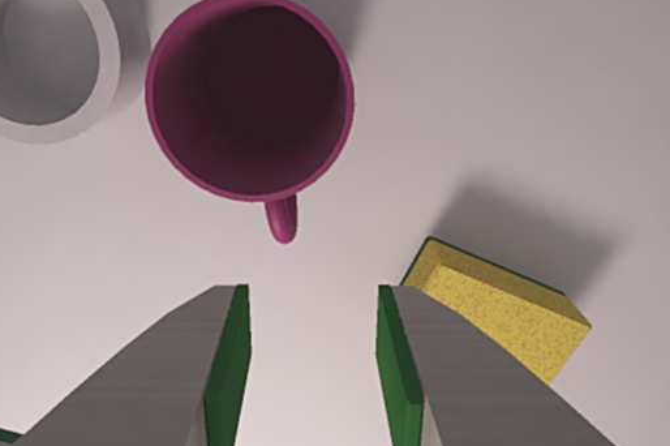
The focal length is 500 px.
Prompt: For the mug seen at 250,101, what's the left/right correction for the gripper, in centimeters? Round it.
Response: 4 centimeters to the left, more or less.

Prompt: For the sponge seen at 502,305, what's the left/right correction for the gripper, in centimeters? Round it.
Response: 11 centimeters to the right, more or less.

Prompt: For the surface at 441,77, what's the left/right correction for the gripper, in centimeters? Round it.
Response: 7 centimeters to the right, more or less.

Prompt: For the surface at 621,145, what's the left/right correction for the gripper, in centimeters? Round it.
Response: 18 centimeters to the right, more or less.

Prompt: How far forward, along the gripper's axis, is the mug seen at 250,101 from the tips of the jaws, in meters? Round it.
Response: Around 0.21 meters forward.

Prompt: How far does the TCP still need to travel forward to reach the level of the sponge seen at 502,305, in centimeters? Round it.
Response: 18 centimeters forward.

